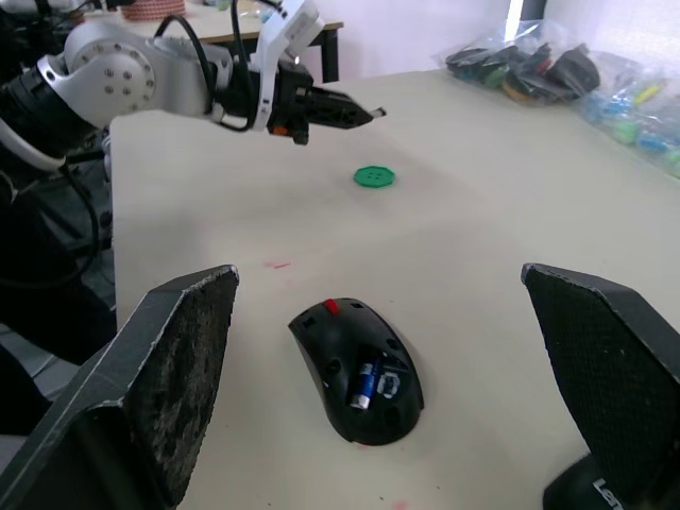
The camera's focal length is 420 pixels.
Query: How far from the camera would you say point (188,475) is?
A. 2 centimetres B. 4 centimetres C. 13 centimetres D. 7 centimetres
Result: D. 7 centimetres
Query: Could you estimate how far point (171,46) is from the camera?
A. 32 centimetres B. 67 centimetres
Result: A. 32 centimetres
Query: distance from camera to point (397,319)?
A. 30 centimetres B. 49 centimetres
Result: A. 30 centimetres
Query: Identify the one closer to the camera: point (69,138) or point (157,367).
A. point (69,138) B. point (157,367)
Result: B. point (157,367)
